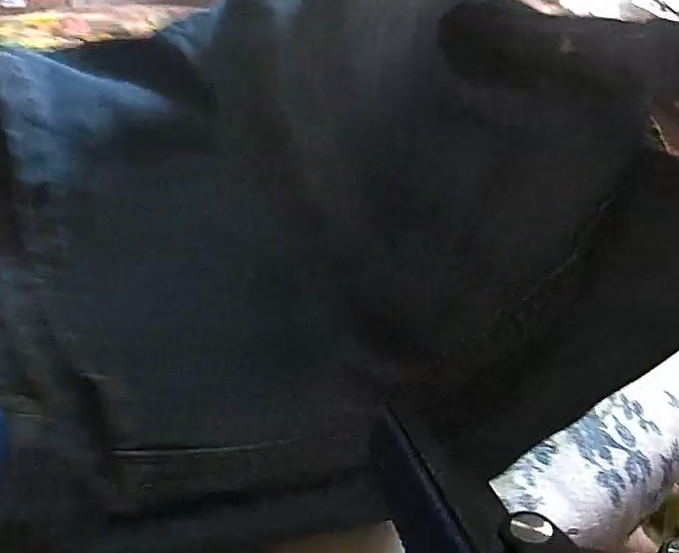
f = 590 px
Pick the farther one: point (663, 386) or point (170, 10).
point (170, 10)
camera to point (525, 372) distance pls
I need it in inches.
5.7
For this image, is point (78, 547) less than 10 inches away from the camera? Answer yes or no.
Yes
